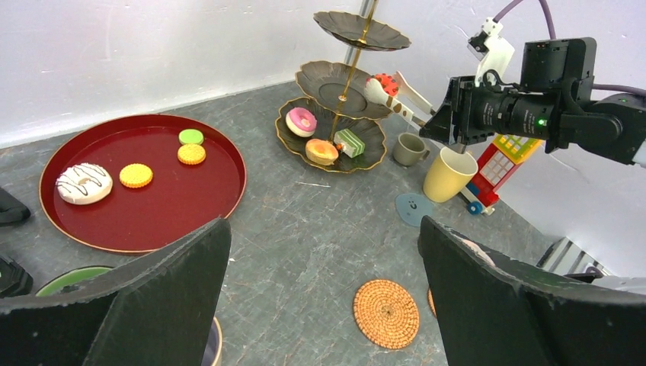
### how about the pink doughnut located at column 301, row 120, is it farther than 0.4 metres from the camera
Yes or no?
Yes.

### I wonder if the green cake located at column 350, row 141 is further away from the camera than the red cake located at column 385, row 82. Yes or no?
Yes.

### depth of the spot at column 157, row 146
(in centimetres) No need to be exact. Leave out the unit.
61

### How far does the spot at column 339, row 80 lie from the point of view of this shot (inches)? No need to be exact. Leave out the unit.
27

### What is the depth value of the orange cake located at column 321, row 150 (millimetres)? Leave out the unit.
646

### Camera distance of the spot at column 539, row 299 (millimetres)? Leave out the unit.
67

